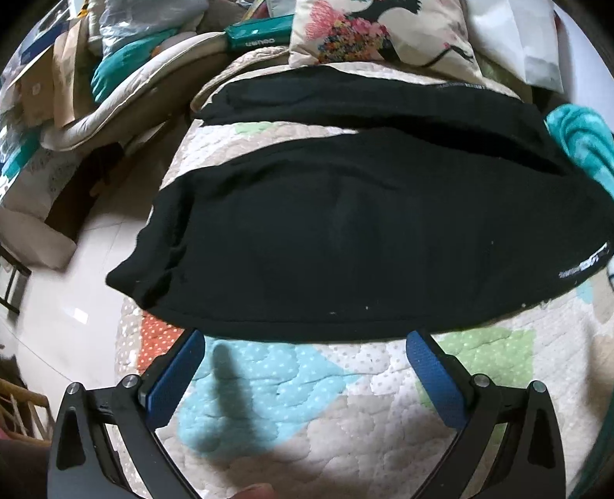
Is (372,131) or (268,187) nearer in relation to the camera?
(268,187)

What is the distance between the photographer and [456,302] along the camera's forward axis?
11.6 centimetres

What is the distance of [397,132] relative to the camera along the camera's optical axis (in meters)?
0.197

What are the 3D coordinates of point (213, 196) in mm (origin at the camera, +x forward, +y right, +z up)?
(163, -68, 39)

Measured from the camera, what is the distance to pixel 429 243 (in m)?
0.136

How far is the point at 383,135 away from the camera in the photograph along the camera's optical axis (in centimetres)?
19.5

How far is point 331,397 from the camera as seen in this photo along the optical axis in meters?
0.098

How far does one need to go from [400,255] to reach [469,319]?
57 mm

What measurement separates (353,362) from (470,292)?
0.083m

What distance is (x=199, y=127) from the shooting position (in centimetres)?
26.5

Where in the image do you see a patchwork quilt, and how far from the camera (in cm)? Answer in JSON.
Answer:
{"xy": [291, 409], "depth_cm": 9.6}

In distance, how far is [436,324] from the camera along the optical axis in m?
0.110

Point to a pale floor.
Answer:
(74, 289)

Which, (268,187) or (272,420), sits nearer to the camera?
(272,420)

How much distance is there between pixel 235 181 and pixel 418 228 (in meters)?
0.132

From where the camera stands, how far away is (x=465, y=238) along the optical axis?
0.450 ft

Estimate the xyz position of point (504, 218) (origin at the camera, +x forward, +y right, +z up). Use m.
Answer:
(0.145, 0.162, 0.028)

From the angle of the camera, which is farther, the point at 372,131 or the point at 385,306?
the point at 372,131

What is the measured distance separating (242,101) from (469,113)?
278 mm
